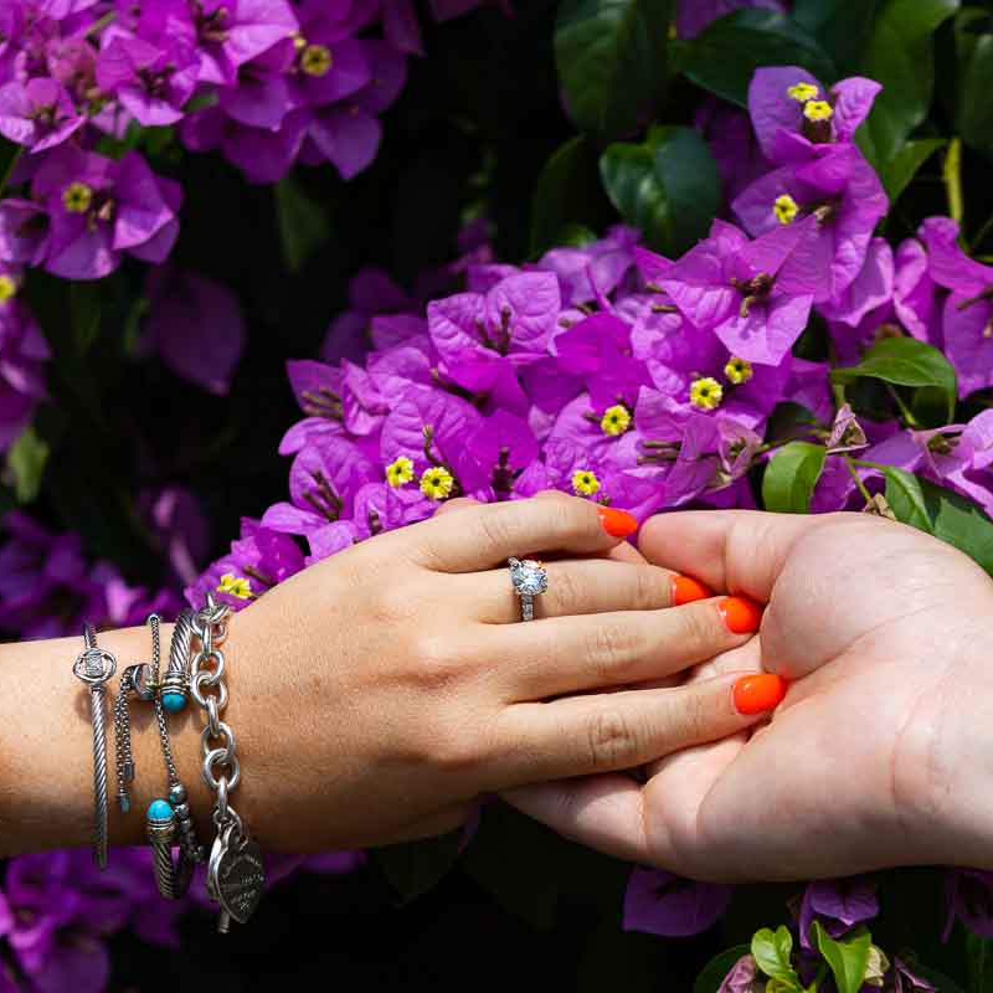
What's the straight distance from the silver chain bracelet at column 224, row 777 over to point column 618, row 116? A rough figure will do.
25 cm
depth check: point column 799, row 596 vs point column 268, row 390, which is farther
point column 268, row 390
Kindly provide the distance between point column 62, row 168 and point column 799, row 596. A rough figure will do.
28 cm
